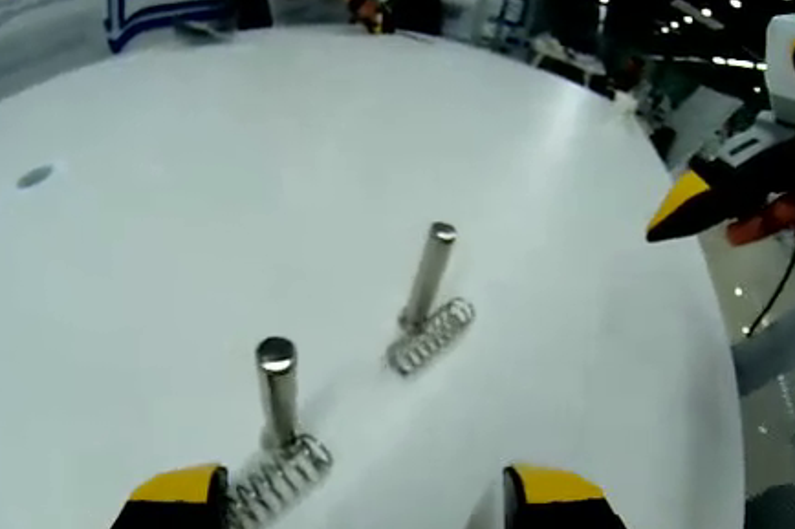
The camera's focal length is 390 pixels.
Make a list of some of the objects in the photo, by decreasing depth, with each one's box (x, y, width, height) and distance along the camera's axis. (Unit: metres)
metal spring: [387, 298, 89, 77]; 0.177 m
silver metal pin: [399, 221, 59, 112]; 0.158 m
silver metal pin: [256, 337, 43, 113]; 0.101 m

